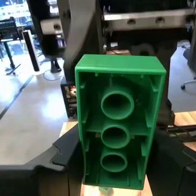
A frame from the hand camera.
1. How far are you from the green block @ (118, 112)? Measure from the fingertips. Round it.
It's 4 centimeters.
